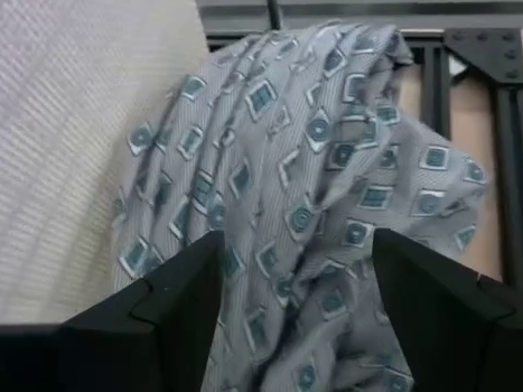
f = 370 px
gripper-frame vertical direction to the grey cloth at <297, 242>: Down.
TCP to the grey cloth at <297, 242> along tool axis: 6.3 cm.
